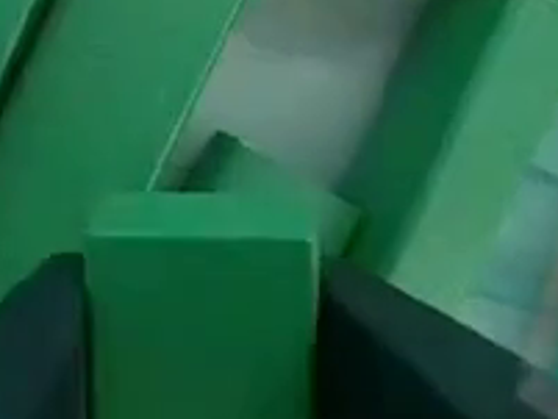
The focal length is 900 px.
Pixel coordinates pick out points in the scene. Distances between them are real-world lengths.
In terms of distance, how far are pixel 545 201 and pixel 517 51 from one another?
0.124 ft

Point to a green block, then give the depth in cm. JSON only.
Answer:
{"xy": [198, 387], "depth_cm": 9.2}

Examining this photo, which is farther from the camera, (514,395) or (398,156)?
(398,156)

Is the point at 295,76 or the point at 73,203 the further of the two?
the point at 295,76

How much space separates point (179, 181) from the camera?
0.484ft

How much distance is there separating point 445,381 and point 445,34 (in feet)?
0.285

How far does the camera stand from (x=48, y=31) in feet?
0.397

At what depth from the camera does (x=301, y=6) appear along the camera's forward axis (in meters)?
0.151

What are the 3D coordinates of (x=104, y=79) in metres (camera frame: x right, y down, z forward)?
(-0.025, -0.018, 0.124)

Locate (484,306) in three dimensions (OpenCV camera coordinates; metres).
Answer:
(0.036, 0.017, 0.173)

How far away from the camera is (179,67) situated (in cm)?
12.7

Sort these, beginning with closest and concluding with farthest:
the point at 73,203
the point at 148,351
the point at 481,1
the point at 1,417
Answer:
the point at 1,417 < the point at 148,351 < the point at 73,203 < the point at 481,1

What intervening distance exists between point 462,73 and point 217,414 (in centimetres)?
7.6

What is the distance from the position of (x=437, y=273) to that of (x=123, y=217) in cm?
6.9

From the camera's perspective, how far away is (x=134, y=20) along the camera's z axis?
124 millimetres

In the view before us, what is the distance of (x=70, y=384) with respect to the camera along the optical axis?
0.268ft

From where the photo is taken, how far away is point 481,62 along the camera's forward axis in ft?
0.475

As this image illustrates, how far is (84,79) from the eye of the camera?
0.123m
